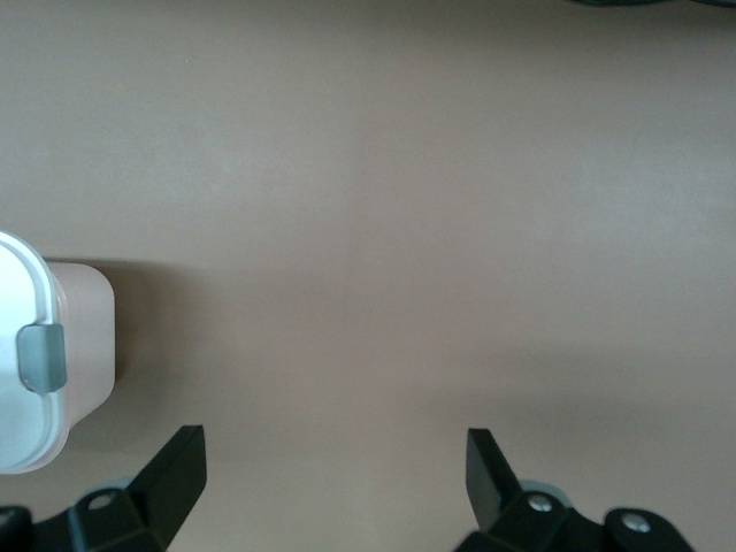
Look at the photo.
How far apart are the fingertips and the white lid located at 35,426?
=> 430 millimeters
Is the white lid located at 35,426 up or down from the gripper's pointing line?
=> down
